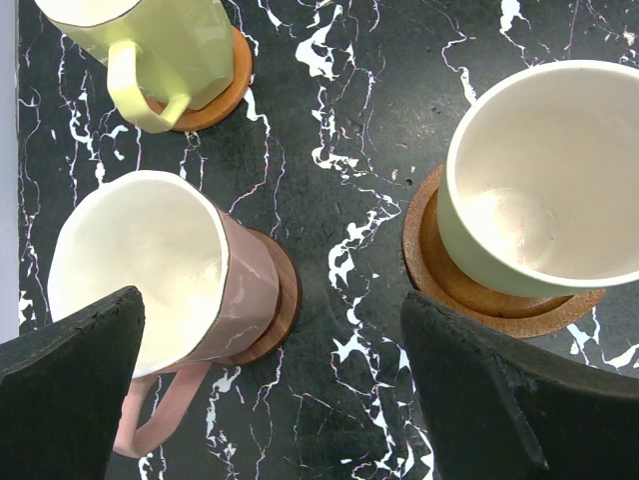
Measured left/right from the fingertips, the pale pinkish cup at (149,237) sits 2.3 inches to the left.
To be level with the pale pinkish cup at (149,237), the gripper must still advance 2.1 inches.
